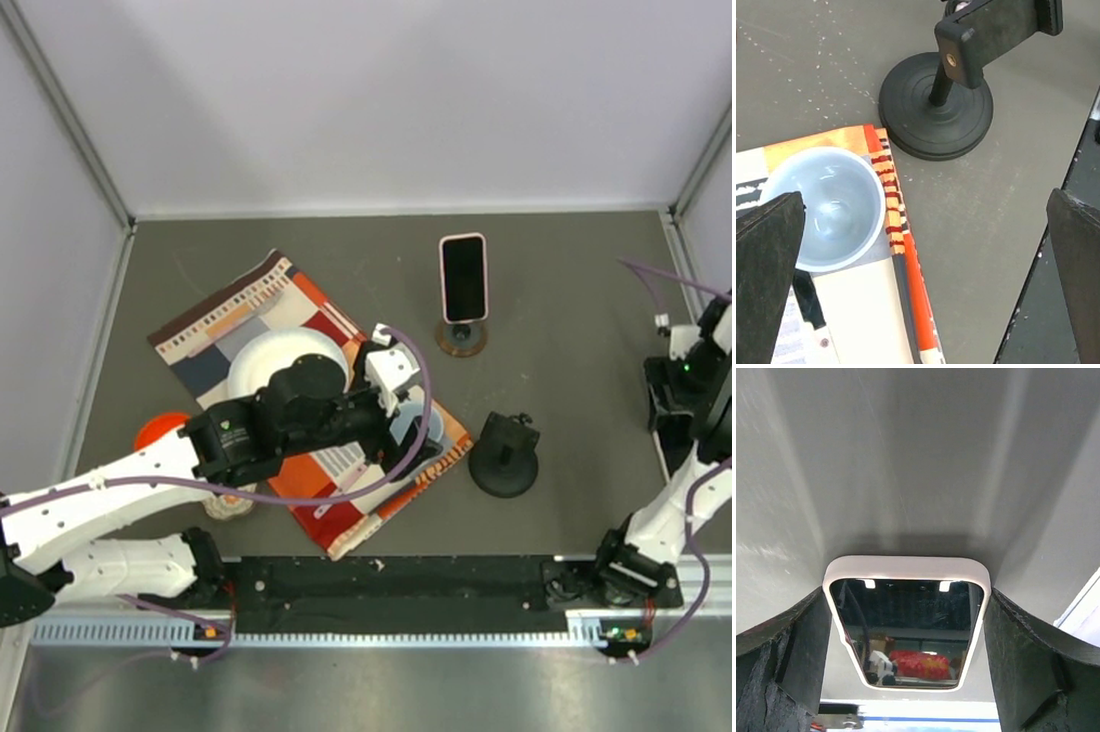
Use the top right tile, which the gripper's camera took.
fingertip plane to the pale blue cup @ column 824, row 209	11.0 centimeters.
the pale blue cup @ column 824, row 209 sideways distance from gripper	8.5 centimeters to the left.
